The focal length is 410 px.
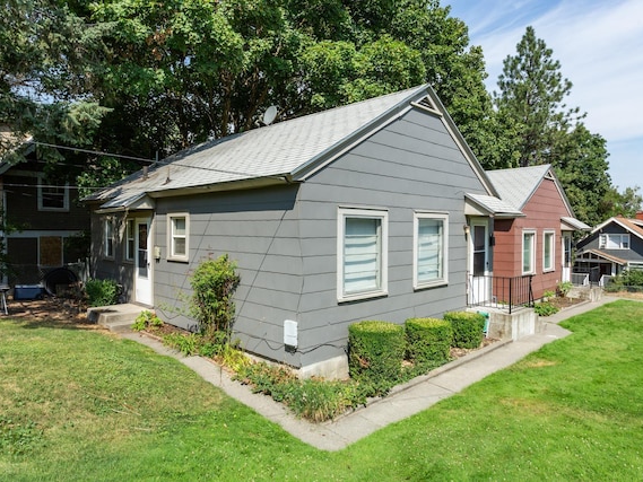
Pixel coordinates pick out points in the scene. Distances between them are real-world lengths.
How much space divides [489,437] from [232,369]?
426cm

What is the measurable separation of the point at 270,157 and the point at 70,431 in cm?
541

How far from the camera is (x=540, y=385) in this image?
7.06 m

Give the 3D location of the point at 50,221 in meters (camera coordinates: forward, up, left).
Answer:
(17.68, 0.84, 11.78)

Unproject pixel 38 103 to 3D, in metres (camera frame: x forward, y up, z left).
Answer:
(10.07, 3.41, 6.99)

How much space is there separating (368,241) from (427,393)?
2.87 metres

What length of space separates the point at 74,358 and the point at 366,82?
13.8m

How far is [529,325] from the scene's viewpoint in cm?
1048

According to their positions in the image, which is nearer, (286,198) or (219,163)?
(286,198)

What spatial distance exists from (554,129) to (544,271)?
21.6 meters

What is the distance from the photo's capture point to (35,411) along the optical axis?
194 inches

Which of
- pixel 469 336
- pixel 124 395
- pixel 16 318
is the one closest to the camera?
pixel 124 395

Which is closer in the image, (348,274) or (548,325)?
(348,274)

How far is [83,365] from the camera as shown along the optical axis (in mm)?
6537

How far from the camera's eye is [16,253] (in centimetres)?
1687

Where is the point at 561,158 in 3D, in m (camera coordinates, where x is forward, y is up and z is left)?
(32.75, 6.63, -19.22)

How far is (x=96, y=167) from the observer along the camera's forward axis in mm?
14946

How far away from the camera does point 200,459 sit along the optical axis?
4342 millimetres

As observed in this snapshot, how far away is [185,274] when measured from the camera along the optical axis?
30.4 ft

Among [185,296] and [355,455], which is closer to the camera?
[355,455]

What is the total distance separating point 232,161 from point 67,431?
5.98 metres

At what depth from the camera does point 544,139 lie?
31.9 m

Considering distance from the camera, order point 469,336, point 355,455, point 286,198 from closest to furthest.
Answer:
point 355,455 → point 286,198 → point 469,336
